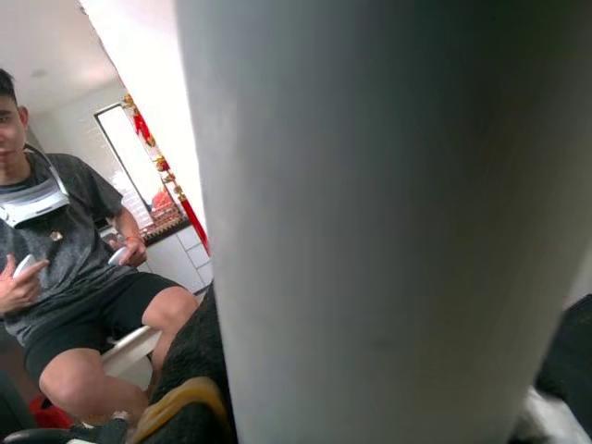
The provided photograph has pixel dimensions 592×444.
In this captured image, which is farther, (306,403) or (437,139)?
(306,403)

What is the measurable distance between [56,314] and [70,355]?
0.164 m

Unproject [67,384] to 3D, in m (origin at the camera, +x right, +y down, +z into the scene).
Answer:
(-0.528, 0.382, 0.849)

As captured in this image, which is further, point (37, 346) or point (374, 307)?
point (37, 346)

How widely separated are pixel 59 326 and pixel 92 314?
3.15 inches

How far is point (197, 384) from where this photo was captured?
0.062 metres

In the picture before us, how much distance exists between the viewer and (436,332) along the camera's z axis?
0.046 m

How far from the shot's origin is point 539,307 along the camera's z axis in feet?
0.158

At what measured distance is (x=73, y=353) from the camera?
0.892 meters

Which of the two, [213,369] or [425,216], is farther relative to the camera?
[213,369]

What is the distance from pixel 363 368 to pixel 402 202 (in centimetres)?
2.5

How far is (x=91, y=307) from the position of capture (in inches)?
40.13

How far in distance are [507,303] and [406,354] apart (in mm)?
14

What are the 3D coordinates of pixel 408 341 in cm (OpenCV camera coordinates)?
(1.4, 1.6, 4.7)

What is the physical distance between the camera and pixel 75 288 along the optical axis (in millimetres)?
1037

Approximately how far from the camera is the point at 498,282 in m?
0.044

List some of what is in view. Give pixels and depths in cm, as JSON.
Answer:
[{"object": "seated person", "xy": [75, 278], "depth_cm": 104.3}]

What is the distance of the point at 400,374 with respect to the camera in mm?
50
